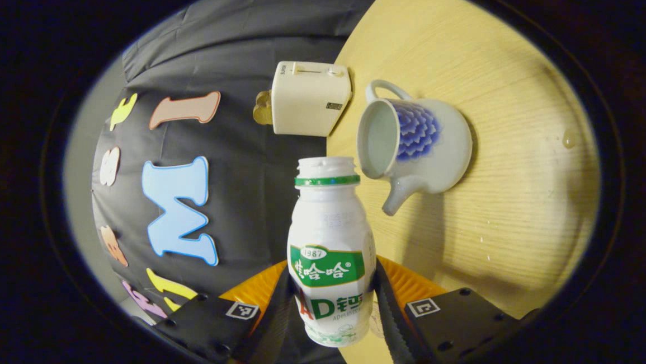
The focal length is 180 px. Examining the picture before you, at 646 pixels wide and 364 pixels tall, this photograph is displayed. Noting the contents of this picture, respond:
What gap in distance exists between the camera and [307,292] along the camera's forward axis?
0.302 feet

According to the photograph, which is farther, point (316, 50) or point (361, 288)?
point (316, 50)

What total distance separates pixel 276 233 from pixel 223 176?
0.260 m

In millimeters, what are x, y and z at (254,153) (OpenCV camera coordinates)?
(-216, -100, 525)

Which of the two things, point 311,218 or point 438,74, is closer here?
point 311,218

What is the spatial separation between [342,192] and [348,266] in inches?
1.90

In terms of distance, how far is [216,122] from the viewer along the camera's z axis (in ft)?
1.615

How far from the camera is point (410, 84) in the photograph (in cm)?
17.1

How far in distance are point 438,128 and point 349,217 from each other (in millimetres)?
92

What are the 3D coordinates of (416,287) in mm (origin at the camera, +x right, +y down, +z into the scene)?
(57, 73, 81)

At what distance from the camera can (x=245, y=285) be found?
3.54 inches

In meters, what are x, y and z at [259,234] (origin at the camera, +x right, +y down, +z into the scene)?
(-0.197, 0.185, 0.509)

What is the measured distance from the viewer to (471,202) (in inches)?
4.28

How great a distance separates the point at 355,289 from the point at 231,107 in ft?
2.104

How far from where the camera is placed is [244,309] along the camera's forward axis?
2.41 inches

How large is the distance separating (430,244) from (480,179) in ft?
0.310

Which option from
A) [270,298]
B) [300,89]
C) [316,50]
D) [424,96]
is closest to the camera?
[270,298]

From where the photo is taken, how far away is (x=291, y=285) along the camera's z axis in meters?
0.105

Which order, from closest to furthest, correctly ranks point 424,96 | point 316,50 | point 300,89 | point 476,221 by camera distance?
point 476,221
point 424,96
point 300,89
point 316,50

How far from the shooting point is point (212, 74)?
45.3cm

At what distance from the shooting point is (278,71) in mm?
296

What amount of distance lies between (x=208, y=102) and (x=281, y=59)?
29.6 cm

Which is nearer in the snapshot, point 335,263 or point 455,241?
point 335,263
